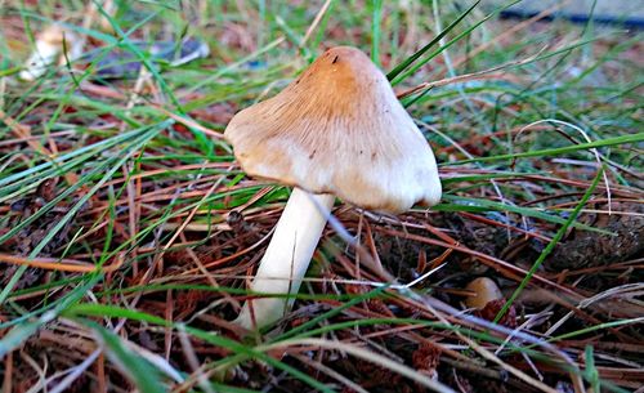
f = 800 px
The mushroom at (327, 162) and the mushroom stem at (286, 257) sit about 3.3 cm from each other.
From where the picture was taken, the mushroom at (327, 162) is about 17.1 cm away.
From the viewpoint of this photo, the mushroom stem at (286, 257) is 19.5 cm away.
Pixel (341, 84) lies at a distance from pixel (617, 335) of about 9.5 cm.
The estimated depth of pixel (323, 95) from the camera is 18.2 cm.
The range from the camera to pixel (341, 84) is 18.0 cm.
